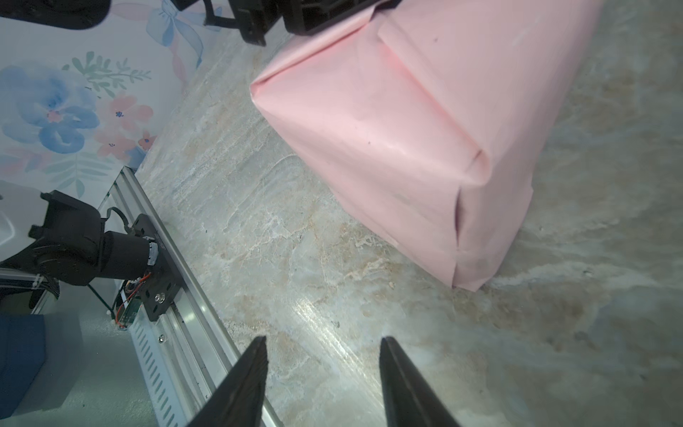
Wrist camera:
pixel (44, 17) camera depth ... 14.3 cm.
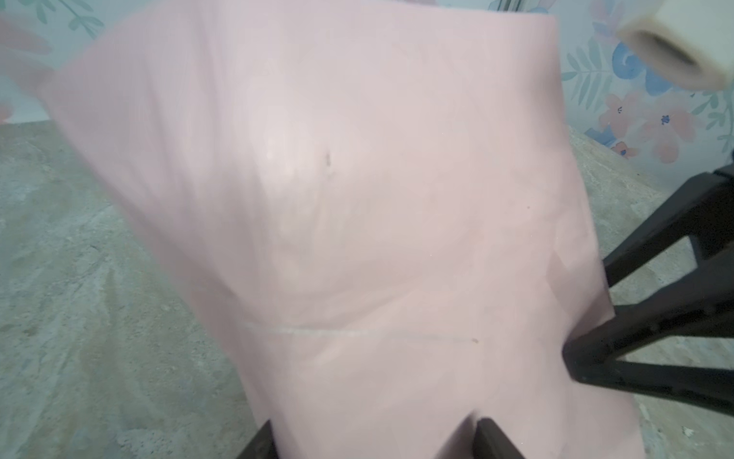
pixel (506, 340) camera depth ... 10.3 cm.
